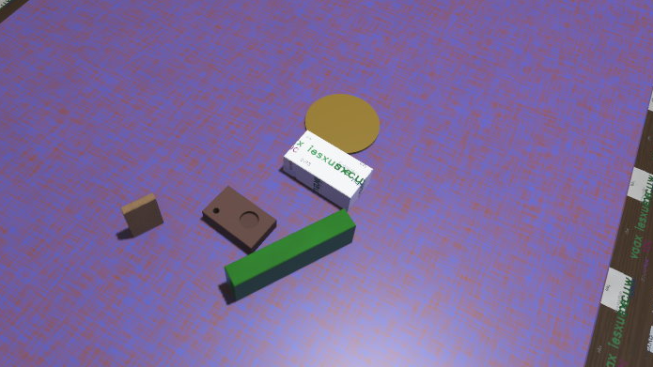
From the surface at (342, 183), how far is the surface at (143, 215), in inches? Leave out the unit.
8
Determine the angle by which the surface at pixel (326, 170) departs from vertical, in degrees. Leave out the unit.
90
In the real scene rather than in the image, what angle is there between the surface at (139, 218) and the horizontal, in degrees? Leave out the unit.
90
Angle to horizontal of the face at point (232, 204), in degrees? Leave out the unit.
0
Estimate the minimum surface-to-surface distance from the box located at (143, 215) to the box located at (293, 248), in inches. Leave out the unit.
4
